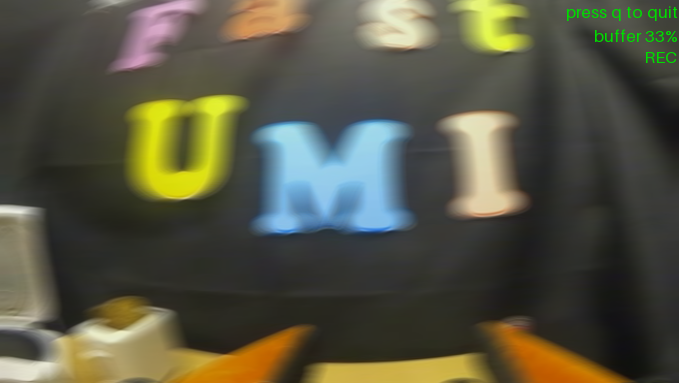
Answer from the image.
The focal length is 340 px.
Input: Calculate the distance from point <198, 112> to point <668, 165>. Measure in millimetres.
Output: 1209mm
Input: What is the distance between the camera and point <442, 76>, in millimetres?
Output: 814mm
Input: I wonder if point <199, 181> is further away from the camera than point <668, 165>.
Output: yep
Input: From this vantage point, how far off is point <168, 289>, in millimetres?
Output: 781mm
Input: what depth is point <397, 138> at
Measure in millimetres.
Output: 797mm
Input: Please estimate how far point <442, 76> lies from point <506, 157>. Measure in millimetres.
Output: 300mm
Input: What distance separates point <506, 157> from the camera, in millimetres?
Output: 766mm
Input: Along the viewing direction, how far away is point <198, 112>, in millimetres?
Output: 836mm
